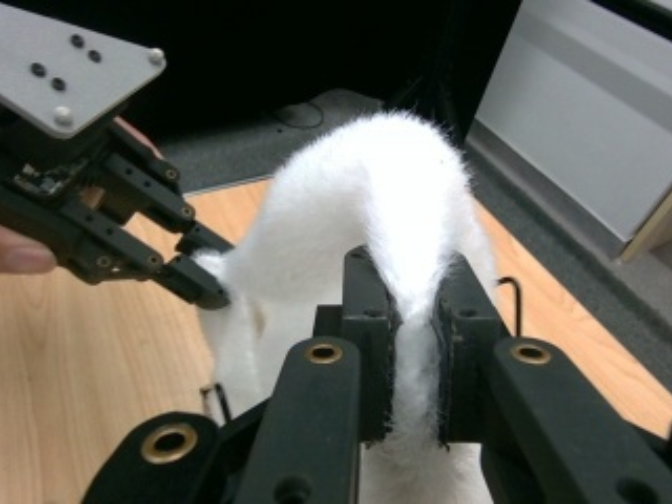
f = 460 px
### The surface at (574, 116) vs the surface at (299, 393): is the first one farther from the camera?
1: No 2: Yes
2

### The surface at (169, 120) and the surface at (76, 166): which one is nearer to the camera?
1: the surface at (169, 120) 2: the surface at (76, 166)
2

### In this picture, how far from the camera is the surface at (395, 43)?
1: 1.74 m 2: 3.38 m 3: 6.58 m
1

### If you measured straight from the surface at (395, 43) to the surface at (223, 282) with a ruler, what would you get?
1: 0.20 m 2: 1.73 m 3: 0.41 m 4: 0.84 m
2

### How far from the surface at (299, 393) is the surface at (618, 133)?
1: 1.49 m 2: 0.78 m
1

